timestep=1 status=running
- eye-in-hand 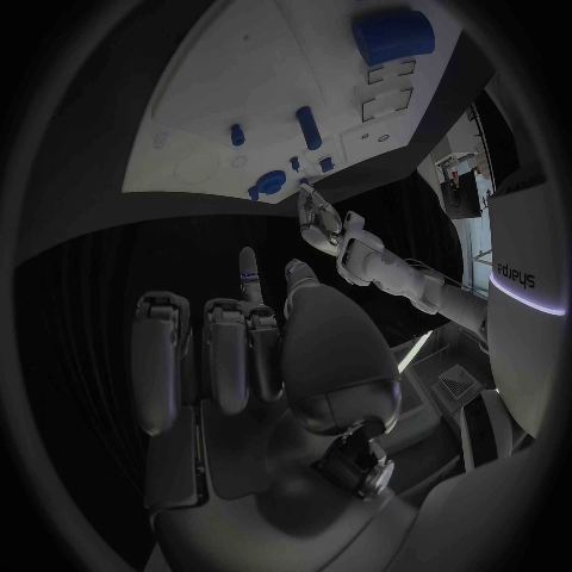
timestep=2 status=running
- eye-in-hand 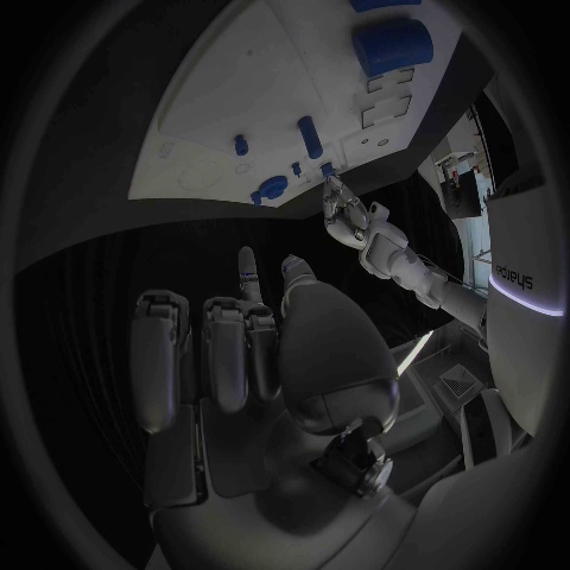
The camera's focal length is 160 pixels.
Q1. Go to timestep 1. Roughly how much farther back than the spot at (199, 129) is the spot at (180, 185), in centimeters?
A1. It's 8.4 cm deeper.

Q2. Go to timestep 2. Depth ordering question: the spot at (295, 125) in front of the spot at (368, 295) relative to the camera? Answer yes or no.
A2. yes

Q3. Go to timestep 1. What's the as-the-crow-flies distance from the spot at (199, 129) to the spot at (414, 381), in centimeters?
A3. Straight line: 296.5 cm.

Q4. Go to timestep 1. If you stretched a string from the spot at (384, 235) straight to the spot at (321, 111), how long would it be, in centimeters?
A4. 111.6 cm

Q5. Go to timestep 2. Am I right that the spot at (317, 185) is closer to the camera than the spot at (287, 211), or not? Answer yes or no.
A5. yes

